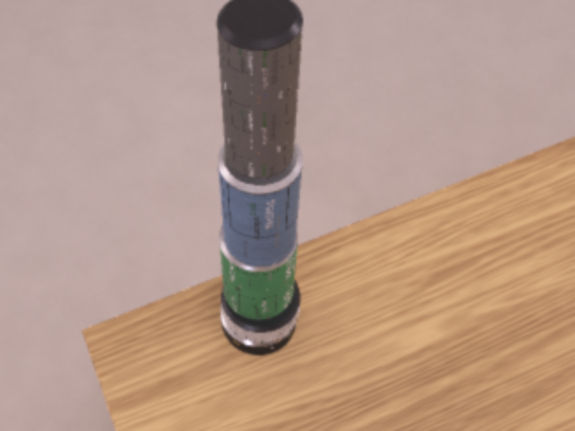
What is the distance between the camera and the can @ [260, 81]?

about 1.4 ft

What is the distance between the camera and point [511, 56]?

about 7.3 ft

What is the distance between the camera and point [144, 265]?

about 5.8 ft

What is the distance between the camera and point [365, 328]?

about 2.6 ft

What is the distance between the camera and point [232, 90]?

about 1.5 ft

